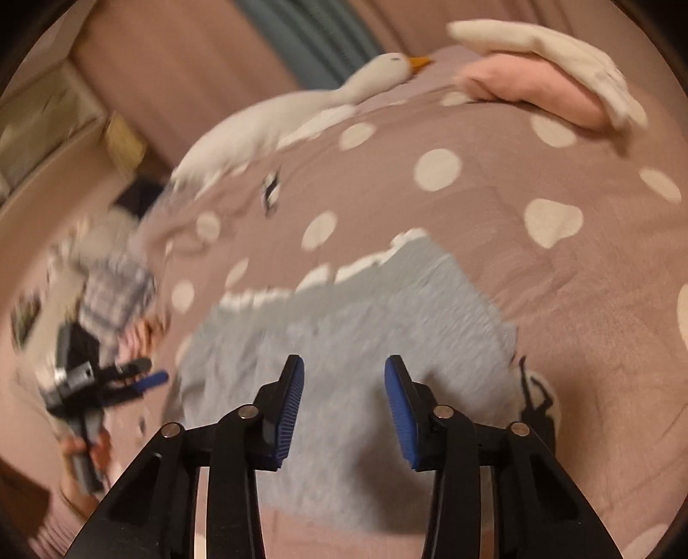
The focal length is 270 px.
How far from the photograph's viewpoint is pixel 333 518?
5.60 inches

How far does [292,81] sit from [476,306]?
4.046ft

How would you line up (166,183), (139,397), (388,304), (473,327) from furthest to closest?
(166,183) → (139,397) → (388,304) → (473,327)

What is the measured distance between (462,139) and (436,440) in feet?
1.23

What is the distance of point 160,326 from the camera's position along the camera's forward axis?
54.8cm

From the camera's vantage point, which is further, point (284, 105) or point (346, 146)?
point (284, 105)

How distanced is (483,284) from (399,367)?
139 millimetres

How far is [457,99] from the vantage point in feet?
1.08

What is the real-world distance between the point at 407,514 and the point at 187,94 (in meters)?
1.65

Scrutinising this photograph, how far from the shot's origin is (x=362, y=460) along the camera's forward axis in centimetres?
16.2

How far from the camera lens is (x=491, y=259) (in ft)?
0.70

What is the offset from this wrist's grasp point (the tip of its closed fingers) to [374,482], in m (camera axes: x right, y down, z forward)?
(0.019, 0.089, 0.018)

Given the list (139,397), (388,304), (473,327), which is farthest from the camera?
(139,397)

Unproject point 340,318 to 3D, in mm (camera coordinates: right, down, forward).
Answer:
(-3, 21, 245)

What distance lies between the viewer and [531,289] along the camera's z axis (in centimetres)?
17.3

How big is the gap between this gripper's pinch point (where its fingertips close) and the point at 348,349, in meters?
0.10

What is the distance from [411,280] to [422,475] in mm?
157

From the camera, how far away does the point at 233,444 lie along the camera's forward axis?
63mm

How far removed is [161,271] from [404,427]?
80.6 centimetres

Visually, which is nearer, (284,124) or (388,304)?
(388,304)

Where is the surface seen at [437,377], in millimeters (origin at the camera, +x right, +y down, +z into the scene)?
(64, 56, 169)

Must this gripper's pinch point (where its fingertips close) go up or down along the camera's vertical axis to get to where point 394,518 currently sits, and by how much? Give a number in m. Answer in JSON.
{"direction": "down", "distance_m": 0.104}

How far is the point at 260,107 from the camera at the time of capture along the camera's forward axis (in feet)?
1.83

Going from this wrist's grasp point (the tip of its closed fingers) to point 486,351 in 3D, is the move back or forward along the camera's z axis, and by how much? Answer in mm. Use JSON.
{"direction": "forward", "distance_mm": 27}

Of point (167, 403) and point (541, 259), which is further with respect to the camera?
point (167, 403)

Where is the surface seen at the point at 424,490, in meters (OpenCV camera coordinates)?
(0.050, 0.121, 0.128)

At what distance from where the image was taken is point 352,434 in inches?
7.11
